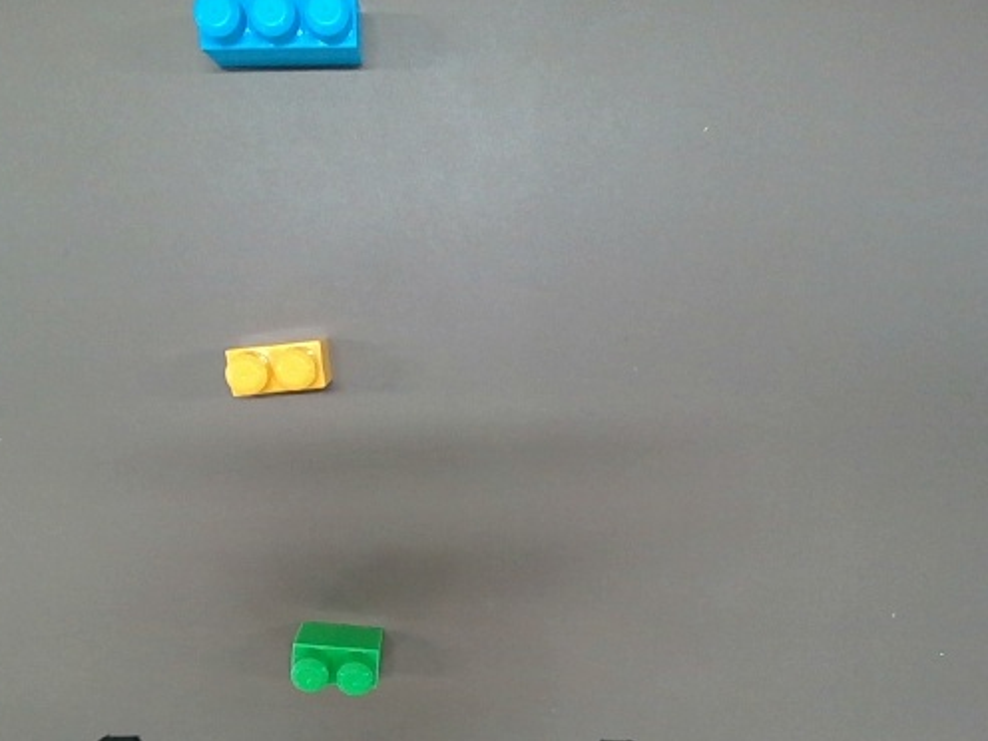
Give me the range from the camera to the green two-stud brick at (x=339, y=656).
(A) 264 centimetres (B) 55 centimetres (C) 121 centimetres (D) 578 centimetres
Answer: (B) 55 centimetres
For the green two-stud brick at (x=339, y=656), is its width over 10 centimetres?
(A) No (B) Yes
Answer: (A) No
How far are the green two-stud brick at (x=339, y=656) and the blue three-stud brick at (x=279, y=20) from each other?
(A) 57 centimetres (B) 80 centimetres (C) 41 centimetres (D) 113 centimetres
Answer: (C) 41 centimetres
